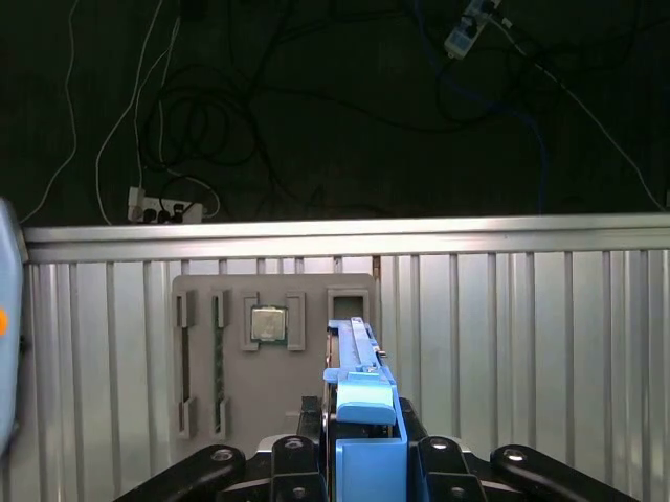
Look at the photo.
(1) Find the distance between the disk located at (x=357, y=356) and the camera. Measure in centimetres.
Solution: 17.3 cm or so.
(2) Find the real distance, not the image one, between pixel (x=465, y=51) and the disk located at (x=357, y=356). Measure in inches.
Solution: Roughly 51.8 in.
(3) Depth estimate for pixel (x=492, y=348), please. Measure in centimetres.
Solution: It's about 42.6 cm away.
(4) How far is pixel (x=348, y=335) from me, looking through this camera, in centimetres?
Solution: 21.0 cm, roughly.
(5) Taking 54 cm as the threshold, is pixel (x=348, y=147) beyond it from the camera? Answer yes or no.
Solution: Yes.
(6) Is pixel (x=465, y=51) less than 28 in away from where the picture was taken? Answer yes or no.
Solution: No.
